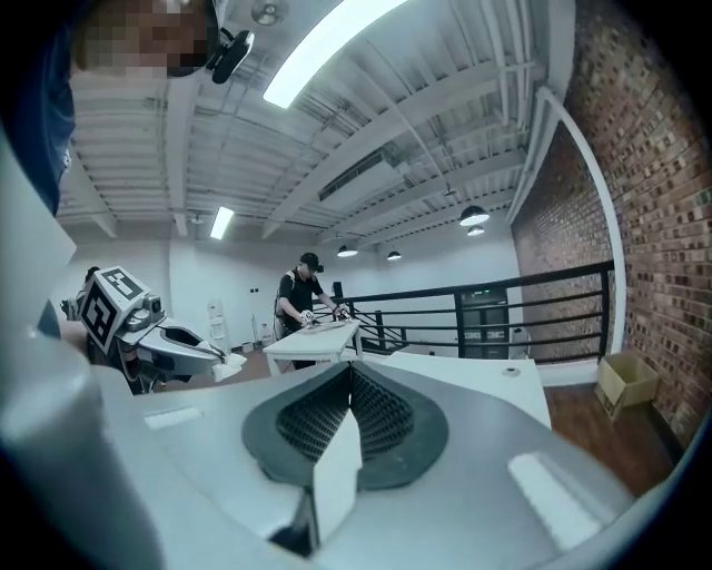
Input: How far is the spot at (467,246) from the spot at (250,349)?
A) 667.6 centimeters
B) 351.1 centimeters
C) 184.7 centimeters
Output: A
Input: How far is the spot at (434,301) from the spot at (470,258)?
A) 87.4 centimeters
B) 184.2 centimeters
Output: B
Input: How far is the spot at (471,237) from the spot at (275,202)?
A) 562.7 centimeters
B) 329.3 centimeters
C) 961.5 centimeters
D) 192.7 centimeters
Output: A
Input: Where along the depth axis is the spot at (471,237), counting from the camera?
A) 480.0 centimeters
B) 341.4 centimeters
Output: A
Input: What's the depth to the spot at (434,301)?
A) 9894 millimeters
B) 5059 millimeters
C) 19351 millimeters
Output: B
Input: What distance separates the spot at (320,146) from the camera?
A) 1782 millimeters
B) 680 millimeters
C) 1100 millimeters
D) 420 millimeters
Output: A
